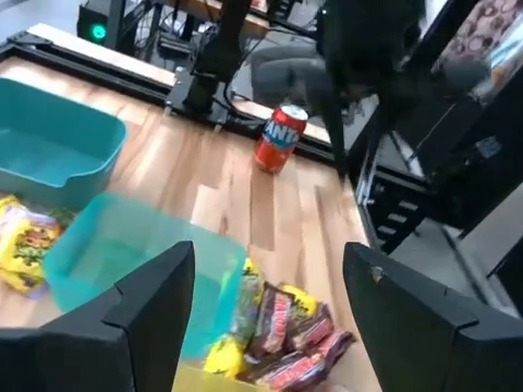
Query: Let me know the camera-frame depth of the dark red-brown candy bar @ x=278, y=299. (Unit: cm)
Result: 41.9 cm
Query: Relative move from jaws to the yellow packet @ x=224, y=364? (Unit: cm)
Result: left 2.6 cm, down 21.6 cm, forward 17.3 cm
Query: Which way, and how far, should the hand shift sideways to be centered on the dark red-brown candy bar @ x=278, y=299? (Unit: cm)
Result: right 3.3 cm
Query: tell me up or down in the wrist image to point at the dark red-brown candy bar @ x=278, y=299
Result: down
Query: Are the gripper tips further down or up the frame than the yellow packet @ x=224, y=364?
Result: up
